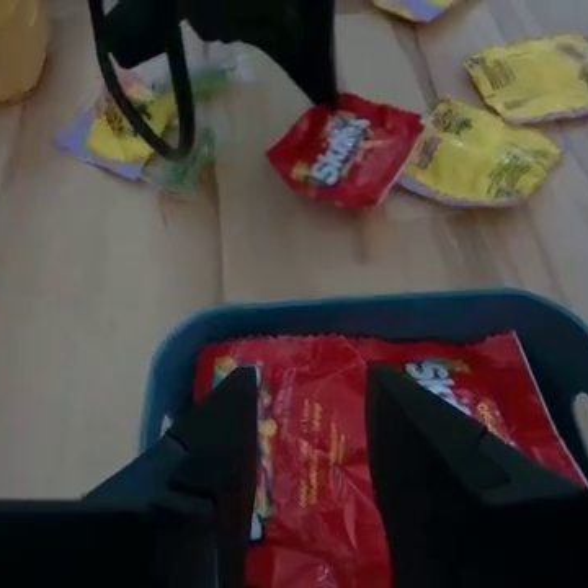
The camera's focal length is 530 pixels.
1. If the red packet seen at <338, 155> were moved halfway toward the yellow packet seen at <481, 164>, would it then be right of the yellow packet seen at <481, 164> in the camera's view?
no
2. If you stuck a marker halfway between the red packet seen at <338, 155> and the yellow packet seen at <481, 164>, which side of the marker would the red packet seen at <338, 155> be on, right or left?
left
